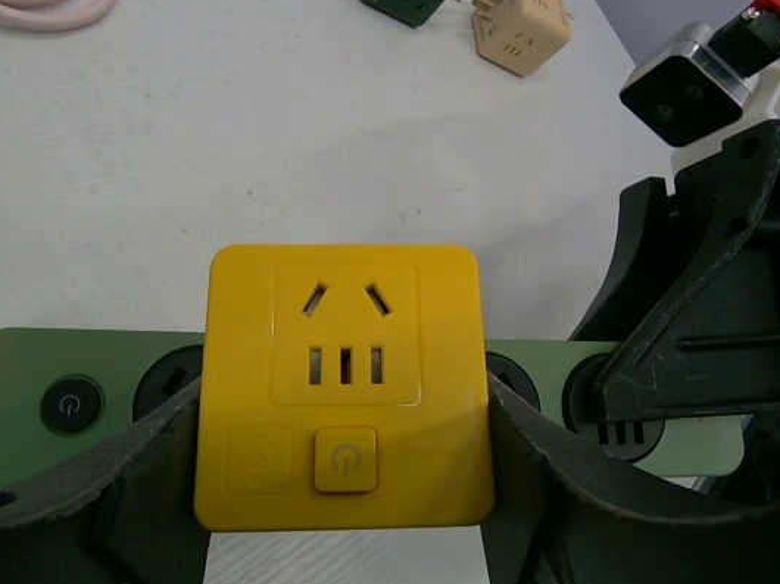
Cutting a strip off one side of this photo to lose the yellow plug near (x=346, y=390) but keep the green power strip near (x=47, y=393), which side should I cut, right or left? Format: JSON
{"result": "right"}
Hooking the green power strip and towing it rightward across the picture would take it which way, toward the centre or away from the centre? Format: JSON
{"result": "toward the centre"}
